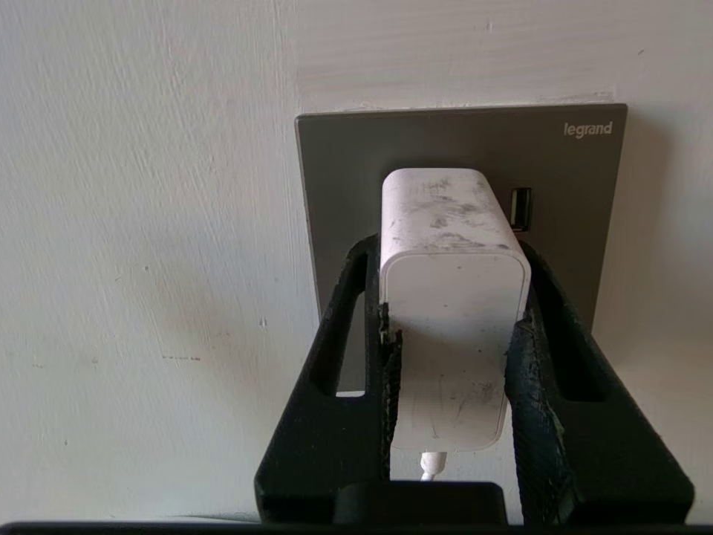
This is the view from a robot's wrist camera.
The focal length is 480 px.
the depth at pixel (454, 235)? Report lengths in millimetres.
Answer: About 102 mm
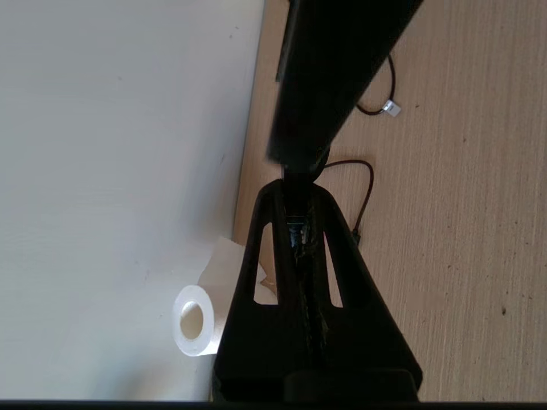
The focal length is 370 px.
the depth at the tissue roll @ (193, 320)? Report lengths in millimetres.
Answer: About 420 mm
